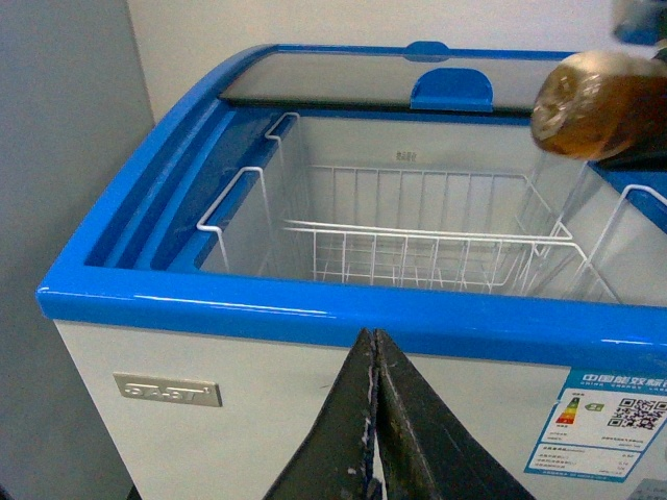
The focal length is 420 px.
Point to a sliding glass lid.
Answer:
(416,79)

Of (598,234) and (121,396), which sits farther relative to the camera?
(598,234)

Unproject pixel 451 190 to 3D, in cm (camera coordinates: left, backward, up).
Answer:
(-20.7, -72.8, 11.6)

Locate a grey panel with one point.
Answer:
(53, 155)

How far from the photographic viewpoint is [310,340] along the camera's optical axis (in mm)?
227

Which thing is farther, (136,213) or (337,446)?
(136,213)

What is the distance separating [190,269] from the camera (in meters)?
0.298

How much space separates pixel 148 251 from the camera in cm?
28.4

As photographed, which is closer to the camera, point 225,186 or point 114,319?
point 114,319

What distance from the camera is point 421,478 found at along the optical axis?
6.3cm

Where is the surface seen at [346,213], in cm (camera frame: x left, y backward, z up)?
(-2.4, -77.2, 8.0)

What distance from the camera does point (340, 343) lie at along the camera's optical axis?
0.738 ft

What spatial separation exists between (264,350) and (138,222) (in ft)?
0.429

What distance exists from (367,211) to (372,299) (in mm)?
554

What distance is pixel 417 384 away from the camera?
0.078m

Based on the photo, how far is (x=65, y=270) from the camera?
246mm

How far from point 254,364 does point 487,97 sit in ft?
1.081

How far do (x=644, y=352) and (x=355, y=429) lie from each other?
20.7 centimetres

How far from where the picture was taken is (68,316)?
0.795 ft
